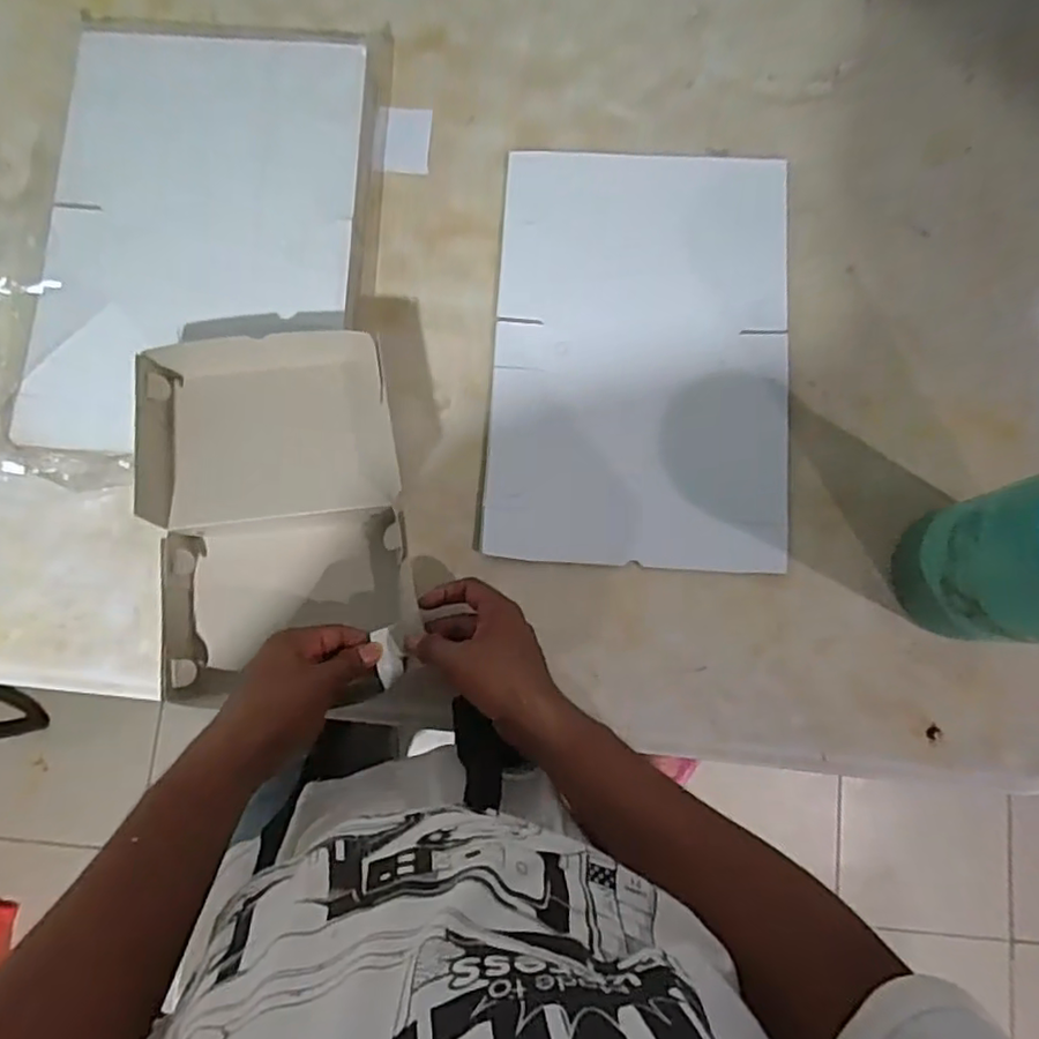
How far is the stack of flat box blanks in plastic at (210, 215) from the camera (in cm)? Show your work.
Endpoints: (126, 27), (126, 453)
True span: about 34.7 cm
Apparent span = 453 - 27 = 426 px
Focal length: about 700 px
Distance from the camera = focal length * true span / apparent span = 700 * 34.7 / 426 = 57.0 cm
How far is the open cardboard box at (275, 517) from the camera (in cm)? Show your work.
Endpoints: (203, 339), (203, 704)
True span: about 27.3 cm
Apparent span = 704 - 339 = 365 px
Distance from the camera = focal length * true span / apparent span = 700 * 27.3 / 365 = 52.4 cm
